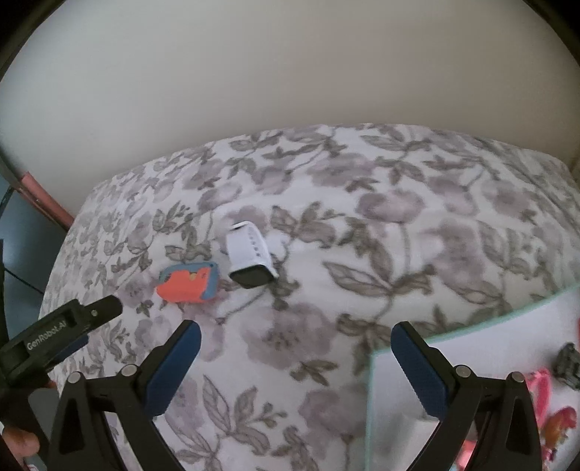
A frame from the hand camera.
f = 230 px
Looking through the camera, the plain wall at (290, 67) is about 27.9 centimeters away.
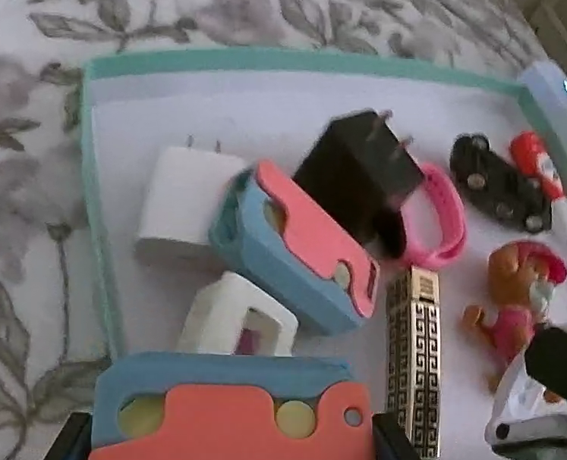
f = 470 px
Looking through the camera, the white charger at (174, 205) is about 16.2 centimeters away.
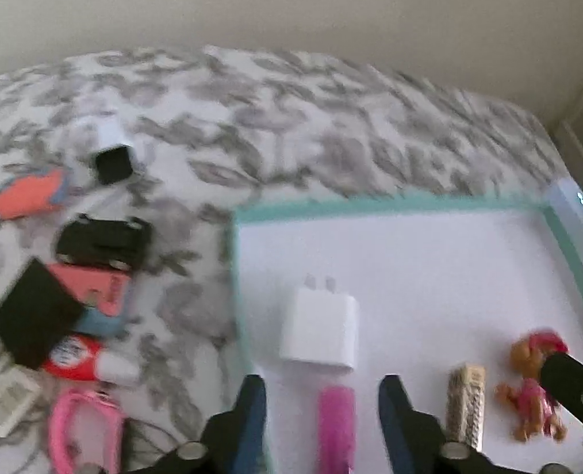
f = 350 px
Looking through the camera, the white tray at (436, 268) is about 24.1 centimeters away.
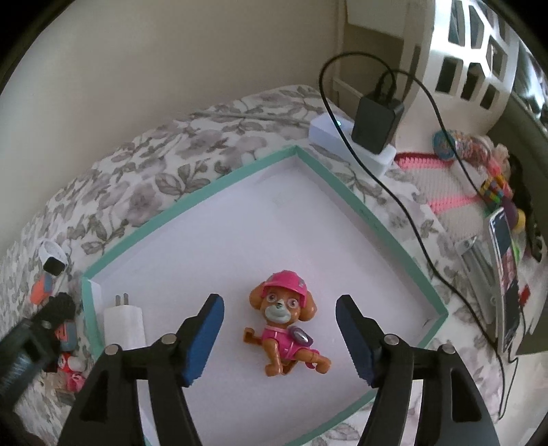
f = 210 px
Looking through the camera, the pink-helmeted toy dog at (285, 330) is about 13.6 centimeters away.
